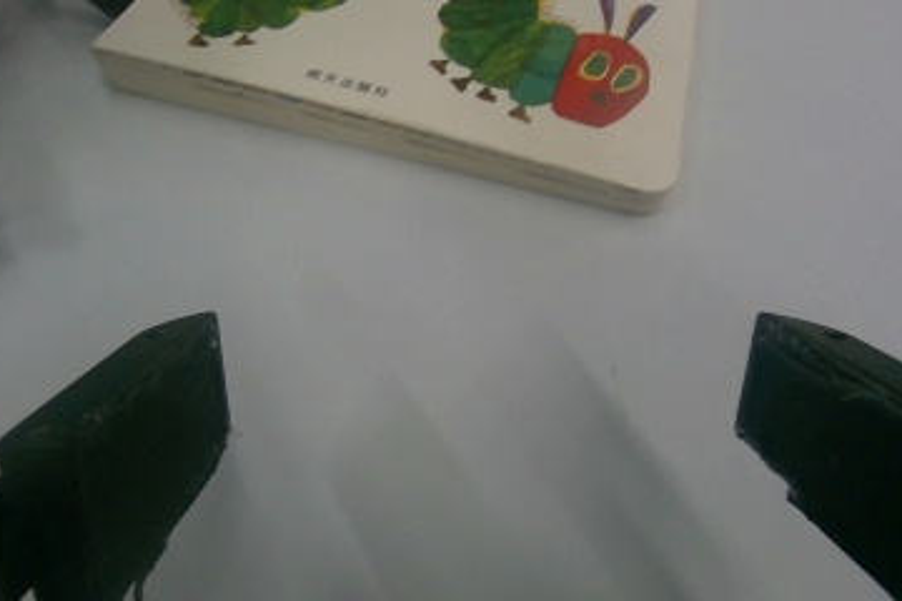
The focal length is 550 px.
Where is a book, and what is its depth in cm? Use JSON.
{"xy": [602, 151], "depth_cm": 15.2}
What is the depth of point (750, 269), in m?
0.146
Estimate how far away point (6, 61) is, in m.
0.187
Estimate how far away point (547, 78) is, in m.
0.165
